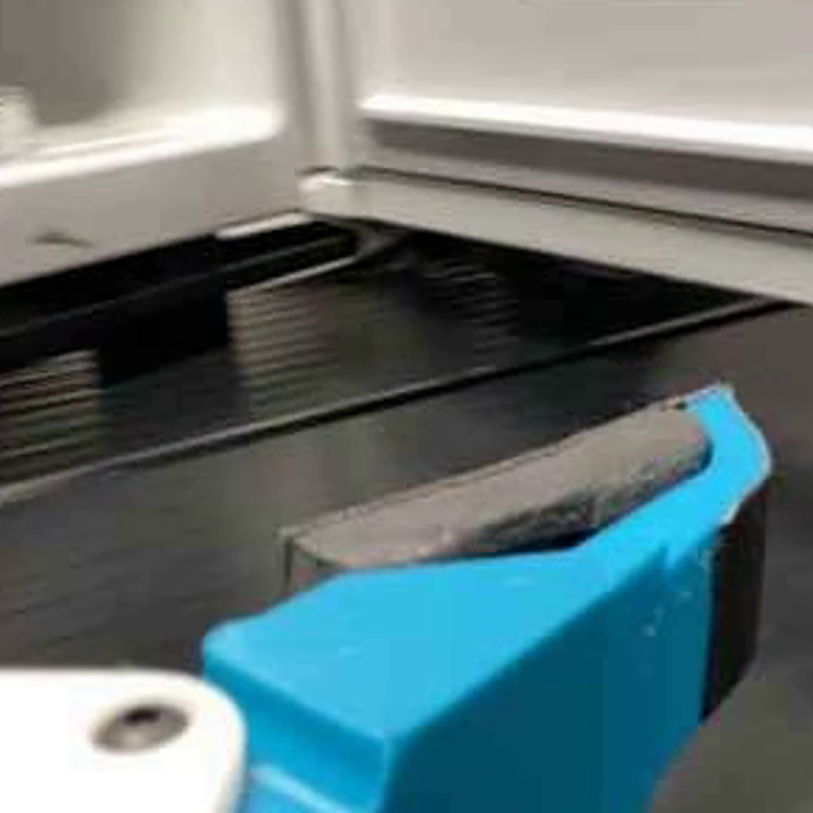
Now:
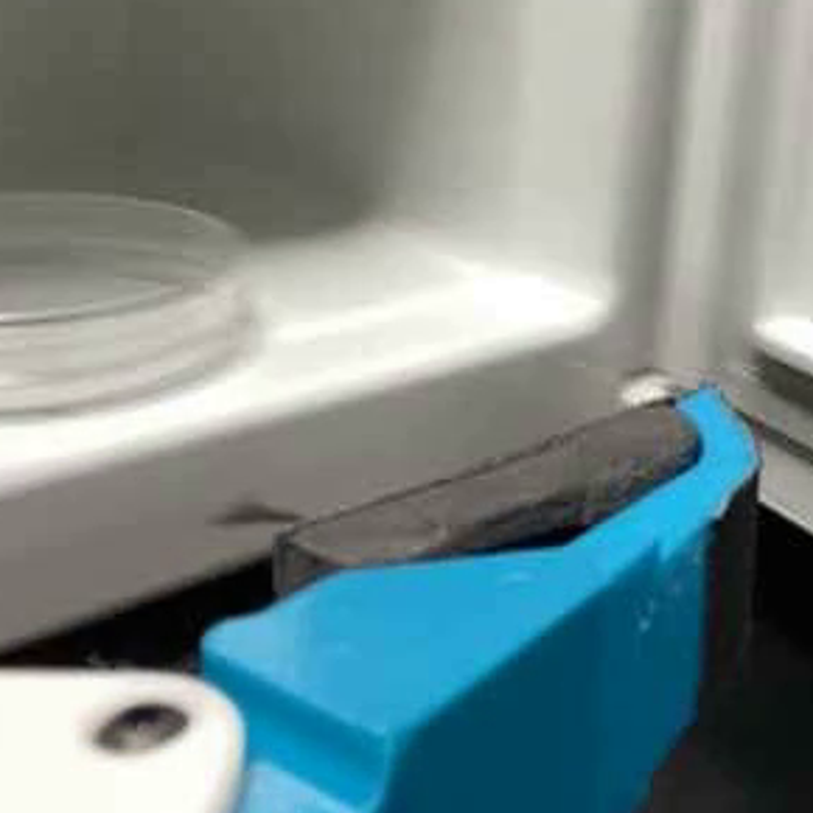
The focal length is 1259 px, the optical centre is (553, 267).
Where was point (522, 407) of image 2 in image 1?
[224, 183]
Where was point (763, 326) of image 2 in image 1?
[366, 103]
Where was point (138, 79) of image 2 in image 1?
out of view
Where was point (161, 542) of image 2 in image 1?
[0, 255]
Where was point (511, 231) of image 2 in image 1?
[207, 90]
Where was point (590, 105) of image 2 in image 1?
out of view
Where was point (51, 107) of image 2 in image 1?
out of view
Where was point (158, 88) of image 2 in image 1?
out of view
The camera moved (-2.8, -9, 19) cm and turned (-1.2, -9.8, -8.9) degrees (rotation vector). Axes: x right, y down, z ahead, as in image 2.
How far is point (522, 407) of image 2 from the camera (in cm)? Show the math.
In image 1: (224, 183)
Lens distortion: small
Without the rotation = (224, 183) rotated by (1.2, 9.8, 8.9) degrees = (463, 127)
Disparity in y = 127 - 407 = -280 px
Pixels from centre = 127 - 267 = -140 px
Depth = (focal length × move down - pixels from centre × move ahead) / disparity = (1259 × (-9) - (-140) × 19) / (-280) = (-11331 - (-2660)) / (-280) = -8671 / (-280) = 31.0 cm
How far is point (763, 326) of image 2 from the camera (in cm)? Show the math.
In image 1: (366, 103)
Lens distortion: small
Without the rotation = (366, 103) rotated by (1.2, 9.8, 8.9) degrees = (611, 68)
Disparity in y = 68 - 326 = -258 px
Pixels from centre = 68 - 267 = -199 px
Depth = (focal length × move down - pixels from centre × move ahead) / disparity = (1259 × (-9) - (-199) × 19) / (-258) = (-11331 - (-3781)) / (-258) = -7550 / (-258) = 29.3 cm
